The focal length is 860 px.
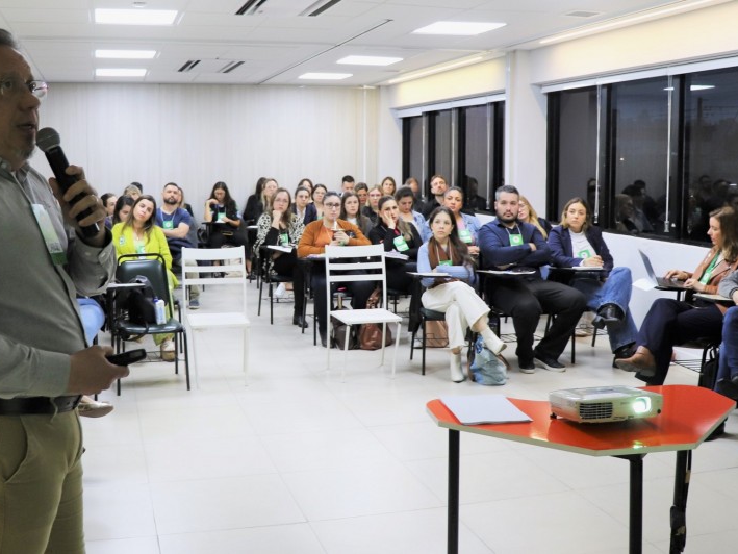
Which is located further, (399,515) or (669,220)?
(669,220)

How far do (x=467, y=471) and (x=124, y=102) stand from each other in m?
11.6

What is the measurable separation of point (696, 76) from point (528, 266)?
94.4 inches

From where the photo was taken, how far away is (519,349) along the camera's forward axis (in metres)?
6.94

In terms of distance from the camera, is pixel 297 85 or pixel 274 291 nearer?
pixel 274 291

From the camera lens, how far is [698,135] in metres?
7.81

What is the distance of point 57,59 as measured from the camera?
10863 millimetres

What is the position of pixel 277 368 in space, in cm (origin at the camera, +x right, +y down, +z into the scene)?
(-73, 73, 686)

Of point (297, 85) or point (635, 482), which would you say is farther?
point (297, 85)

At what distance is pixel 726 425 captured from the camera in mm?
5338

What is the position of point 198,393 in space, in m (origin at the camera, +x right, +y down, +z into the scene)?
(-1.21, 0.83, 6.08)

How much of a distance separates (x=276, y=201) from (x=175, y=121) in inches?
237

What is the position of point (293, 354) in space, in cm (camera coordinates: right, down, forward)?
(-65, 66, 736)

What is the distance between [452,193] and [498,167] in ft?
9.17

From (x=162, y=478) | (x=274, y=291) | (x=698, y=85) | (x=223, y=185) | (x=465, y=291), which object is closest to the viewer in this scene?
(x=162, y=478)

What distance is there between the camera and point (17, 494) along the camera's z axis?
1600 mm

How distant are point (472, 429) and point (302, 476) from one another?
1883mm

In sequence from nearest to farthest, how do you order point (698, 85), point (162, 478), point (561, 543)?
1. point (561, 543)
2. point (162, 478)
3. point (698, 85)

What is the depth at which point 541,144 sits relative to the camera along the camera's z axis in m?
10.3

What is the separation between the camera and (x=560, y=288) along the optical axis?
278 inches

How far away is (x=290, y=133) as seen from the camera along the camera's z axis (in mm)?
15210

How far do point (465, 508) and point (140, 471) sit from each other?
170 cm

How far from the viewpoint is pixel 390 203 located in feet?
27.5
